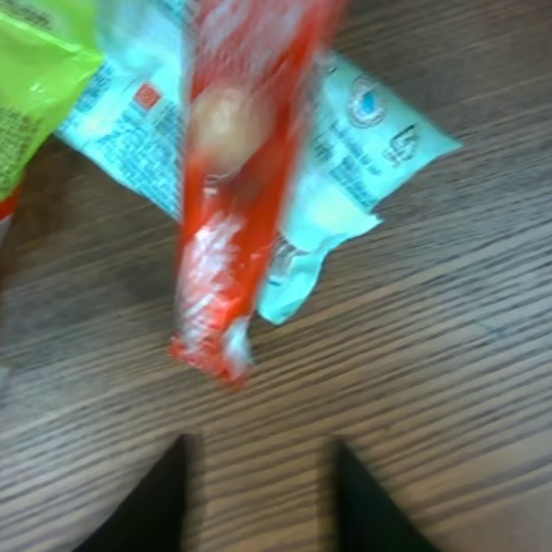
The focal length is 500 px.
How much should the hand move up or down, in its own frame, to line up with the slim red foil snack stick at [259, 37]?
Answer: Up by 0.073 m
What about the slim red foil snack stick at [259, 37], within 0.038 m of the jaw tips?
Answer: No
